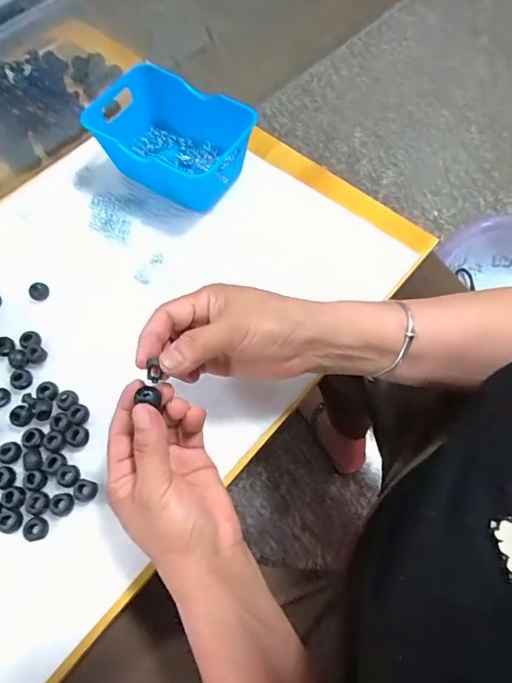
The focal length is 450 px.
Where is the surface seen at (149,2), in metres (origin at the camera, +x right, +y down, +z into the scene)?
(-0.351, -1.113, 1.485)

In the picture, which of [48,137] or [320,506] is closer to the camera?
[48,137]

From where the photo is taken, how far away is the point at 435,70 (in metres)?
1.179

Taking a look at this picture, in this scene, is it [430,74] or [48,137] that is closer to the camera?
[48,137]

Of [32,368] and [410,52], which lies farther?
[410,52]

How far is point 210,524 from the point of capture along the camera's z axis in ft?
0.956

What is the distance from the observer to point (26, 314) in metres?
0.429

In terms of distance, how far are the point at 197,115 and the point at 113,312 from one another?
0.225 meters

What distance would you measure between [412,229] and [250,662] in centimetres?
40.9

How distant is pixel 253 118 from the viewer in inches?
17.30

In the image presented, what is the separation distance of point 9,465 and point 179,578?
183 mm

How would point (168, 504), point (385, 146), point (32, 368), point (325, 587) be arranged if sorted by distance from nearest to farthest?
1. point (168, 504)
2. point (32, 368)
3. point (325, 587)
4. point (385, 146)

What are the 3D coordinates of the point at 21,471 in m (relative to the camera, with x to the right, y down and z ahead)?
(-0.187, 0.104, 0.361)

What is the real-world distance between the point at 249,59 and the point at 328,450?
4.735ft

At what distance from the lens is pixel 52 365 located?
0.410 meters

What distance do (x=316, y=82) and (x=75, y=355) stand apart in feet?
3.843

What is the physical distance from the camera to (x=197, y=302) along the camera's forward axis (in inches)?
12.43

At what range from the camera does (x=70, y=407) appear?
0.381 metres

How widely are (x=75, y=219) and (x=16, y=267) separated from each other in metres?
0.077

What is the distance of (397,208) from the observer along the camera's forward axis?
3.615 ft

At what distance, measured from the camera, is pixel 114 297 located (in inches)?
17.11

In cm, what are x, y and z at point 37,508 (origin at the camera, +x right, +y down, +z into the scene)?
(-17.0, 12.9, 35.0)

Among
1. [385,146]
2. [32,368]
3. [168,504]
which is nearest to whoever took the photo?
[168,504]
